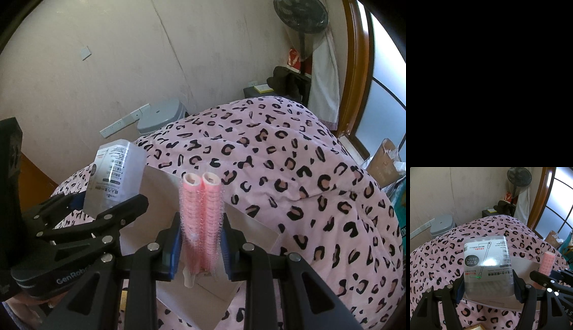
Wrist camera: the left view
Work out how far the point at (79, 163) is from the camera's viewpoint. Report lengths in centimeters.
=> The point at (79, 163) appears at a camera distance of 129.2 cm.
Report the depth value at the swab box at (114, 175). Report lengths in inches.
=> The swab box at (114, 175) appears at a camera distance of 4.8 in.
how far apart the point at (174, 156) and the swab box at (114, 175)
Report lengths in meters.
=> Between the point at (174, 156) and the swab box at (114, 175), the distance is 0.335 m.
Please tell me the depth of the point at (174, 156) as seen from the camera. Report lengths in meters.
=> The z-distance from the camera to the point at (174, 156) is 0.452 m.
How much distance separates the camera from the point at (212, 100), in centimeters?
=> The point at (212, 100) appears at a camera distance of 111.8 cm.
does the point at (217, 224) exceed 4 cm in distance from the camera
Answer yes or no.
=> yes
